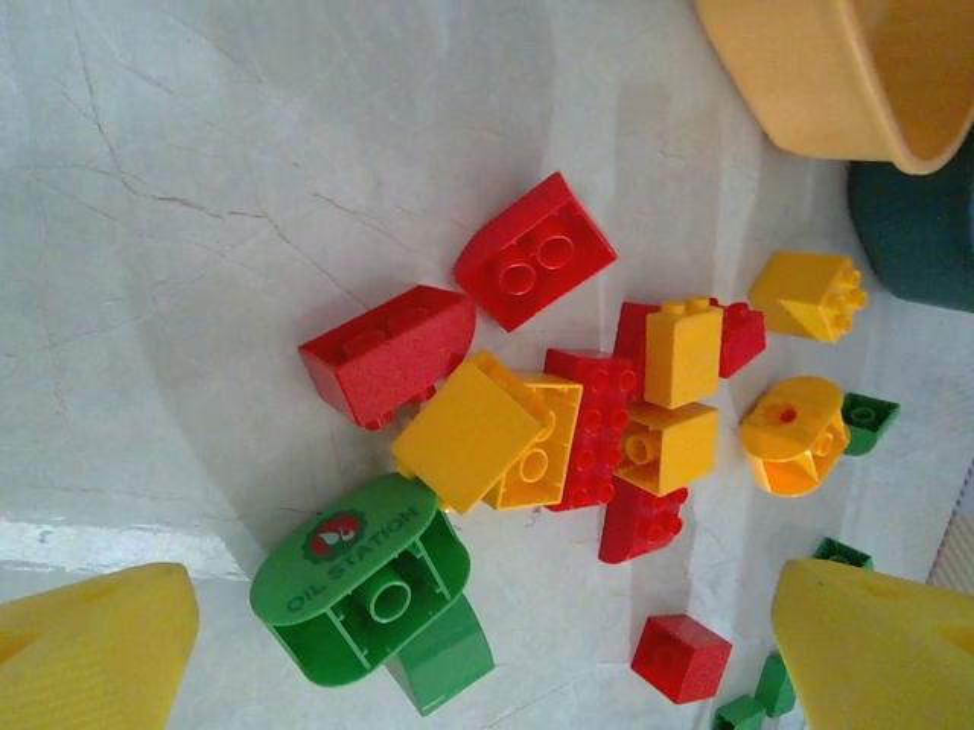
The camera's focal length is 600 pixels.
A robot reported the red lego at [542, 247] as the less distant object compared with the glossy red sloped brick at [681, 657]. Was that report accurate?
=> yes
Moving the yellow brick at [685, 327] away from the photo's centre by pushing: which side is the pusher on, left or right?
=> left
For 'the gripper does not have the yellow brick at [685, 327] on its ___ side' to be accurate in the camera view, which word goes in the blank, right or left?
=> left
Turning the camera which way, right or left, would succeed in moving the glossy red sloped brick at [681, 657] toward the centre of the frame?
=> right
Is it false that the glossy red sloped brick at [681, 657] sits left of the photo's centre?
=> yes
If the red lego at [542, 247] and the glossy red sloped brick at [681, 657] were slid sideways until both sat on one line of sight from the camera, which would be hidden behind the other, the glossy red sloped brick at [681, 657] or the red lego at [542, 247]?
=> the glossy red sloped brick
